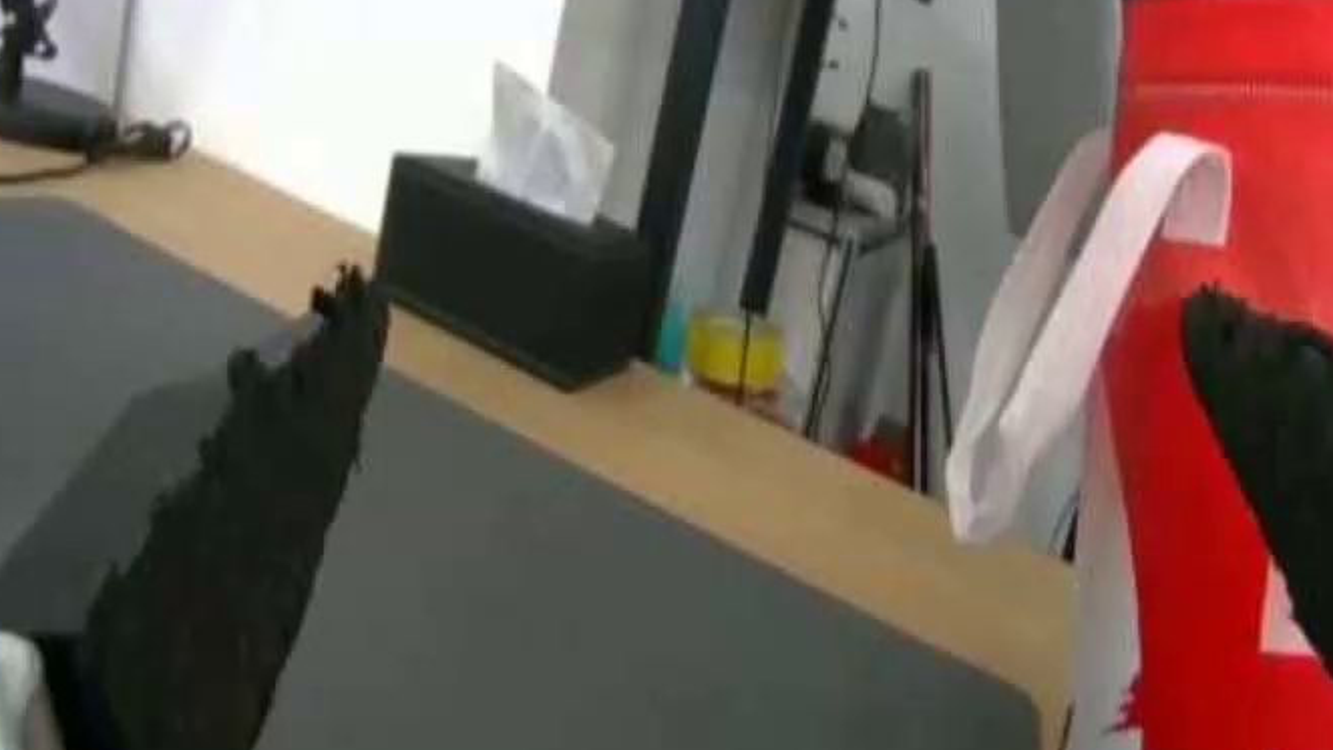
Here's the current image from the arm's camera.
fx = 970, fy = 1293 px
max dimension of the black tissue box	23 centimeters.
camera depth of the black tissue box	79 centimeters.
